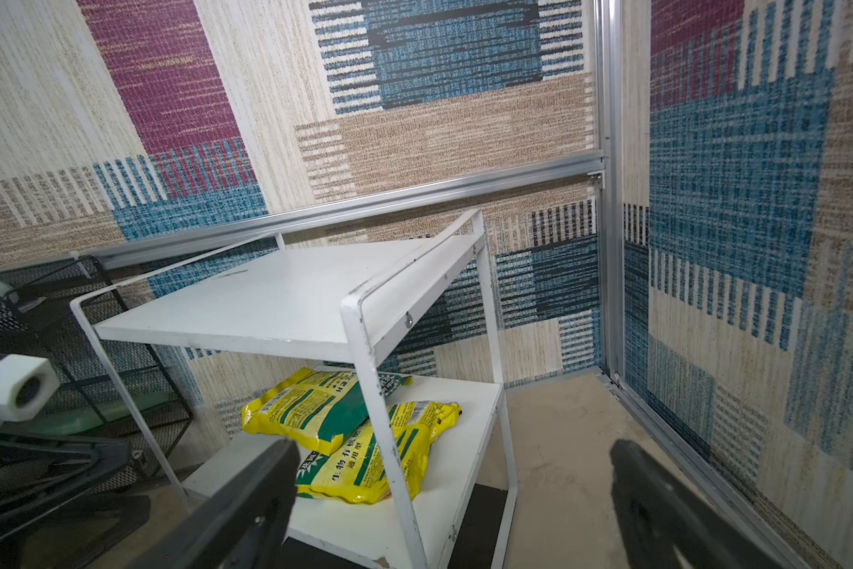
Depth-wise, along the approach, the bag at column 348, row 477 lies in front of the fingers by 12.2cm.
The side-to-side move that centers the gripper on the bag at column 348, row 477 is 9.6cm to the left.
